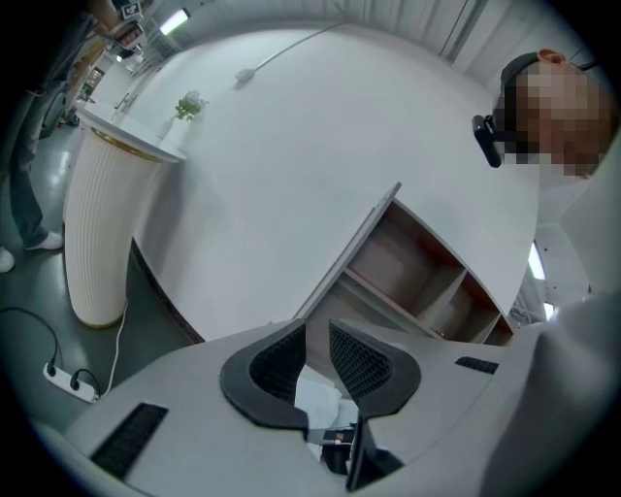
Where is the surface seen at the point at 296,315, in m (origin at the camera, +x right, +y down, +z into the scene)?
(-0.060, 0.240, 0.482)

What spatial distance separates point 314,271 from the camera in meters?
0.493

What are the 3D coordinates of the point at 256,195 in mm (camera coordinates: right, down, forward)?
(-215, -195, 516)

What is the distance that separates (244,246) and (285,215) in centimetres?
19.8

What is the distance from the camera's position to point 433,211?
1.459 feet

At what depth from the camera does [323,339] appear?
1.585ft

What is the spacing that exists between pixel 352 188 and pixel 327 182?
90 mm

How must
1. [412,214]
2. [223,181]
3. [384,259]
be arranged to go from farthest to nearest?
[223,181] → [384,259] → [412,214]

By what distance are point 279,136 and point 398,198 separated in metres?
0.519

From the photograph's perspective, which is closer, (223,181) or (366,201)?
(366,201)

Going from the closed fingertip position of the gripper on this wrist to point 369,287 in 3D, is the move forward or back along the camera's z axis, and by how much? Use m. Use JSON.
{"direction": "forward", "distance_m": 0.230}

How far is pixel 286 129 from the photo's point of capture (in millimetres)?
503

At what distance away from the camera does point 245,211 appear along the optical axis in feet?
1.711

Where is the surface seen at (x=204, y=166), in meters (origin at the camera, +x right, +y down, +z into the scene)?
(-0.517, -0.383, 0.547)

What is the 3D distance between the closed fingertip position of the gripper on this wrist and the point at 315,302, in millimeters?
259

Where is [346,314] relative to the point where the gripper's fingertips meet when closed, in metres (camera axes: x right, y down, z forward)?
(0.107, 0.177, 0.364)

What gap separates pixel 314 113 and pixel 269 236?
0.552 m

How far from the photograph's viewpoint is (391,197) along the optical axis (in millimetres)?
332

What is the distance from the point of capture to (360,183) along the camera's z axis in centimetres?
47.5

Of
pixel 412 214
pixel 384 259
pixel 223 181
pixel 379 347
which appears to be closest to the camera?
pixel 379 347

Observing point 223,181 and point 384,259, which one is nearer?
point 384,259

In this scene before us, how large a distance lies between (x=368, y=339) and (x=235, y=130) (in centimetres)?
85.2

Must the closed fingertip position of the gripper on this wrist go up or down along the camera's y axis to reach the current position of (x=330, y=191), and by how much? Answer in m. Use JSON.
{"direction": "up", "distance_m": 0.246}

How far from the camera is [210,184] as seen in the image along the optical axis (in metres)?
0.542

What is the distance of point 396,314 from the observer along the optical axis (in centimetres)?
44.6

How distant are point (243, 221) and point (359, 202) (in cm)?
43.1

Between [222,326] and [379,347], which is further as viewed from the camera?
[222,326]
